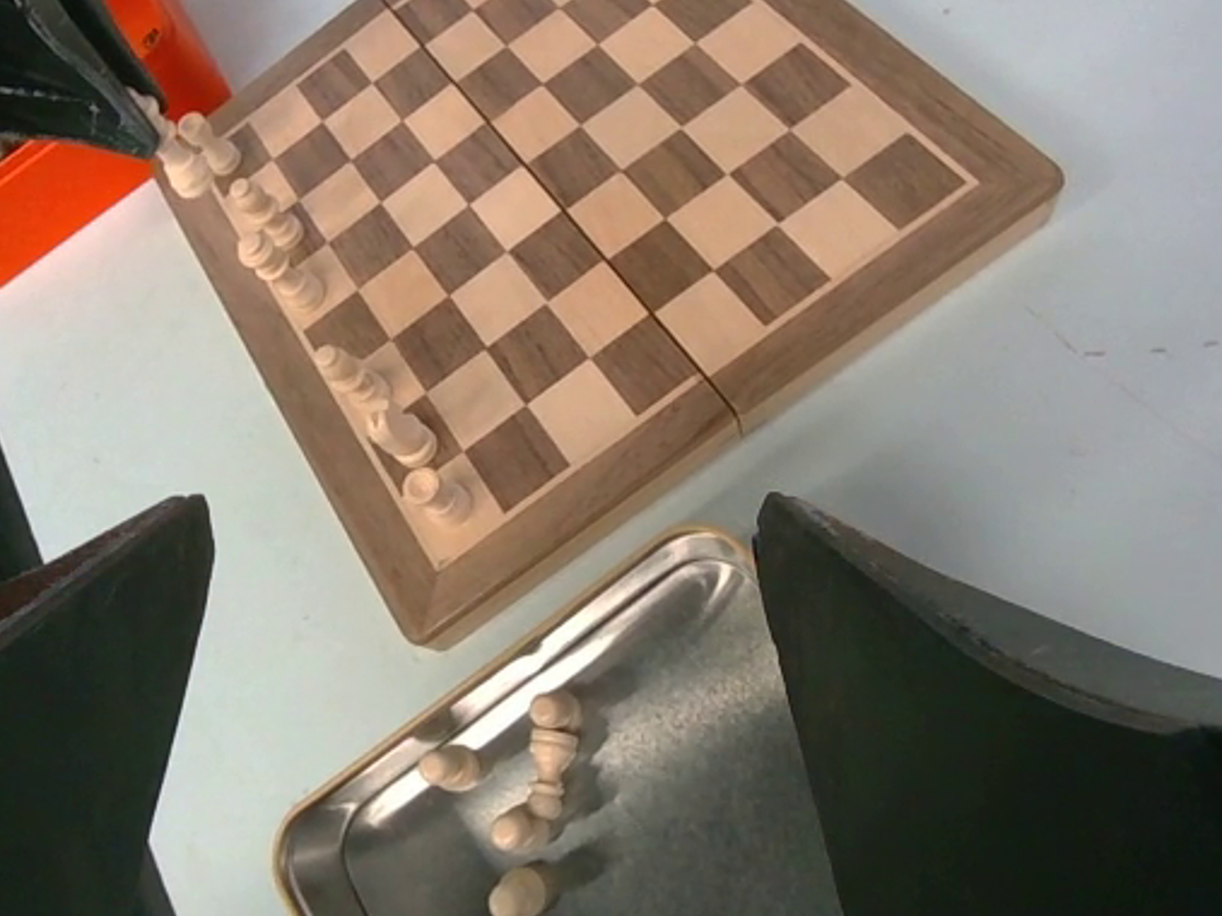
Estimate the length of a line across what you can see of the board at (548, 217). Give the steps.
True span ≈ 28.4 cm
Opposite edges: (282, 407), (847, 5)
Span in the image = √((847 - 282)² + (407 - 5)²) = 693 px
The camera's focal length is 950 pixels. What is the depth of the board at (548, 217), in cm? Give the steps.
Depth = focal length × true span / span in the image = 950 × 28.4 / 693 = 38.9 cm
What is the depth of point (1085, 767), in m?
0.067
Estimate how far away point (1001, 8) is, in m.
0.382
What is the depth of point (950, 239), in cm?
33.0
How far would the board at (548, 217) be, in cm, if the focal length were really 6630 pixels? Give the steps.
Depth = focal length × true span / span in the image = 6630 × 28.4 / 693 = 271.7 cm
